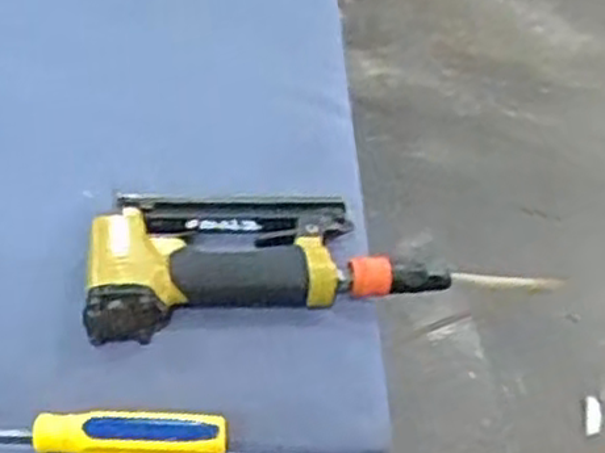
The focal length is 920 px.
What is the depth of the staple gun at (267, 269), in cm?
67.1
